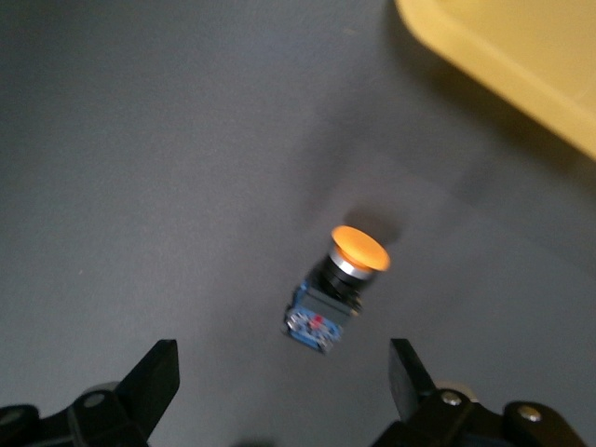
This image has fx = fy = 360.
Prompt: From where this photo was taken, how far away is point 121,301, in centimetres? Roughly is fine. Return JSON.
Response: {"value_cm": 26}

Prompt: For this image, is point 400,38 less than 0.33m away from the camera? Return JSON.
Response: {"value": true}

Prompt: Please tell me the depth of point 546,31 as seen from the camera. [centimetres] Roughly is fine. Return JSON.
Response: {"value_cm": 20}

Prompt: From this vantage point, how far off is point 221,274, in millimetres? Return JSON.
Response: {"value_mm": 247}

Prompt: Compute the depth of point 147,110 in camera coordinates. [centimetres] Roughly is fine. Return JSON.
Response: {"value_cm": 22}

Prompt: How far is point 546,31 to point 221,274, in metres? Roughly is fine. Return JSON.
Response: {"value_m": 0.24}

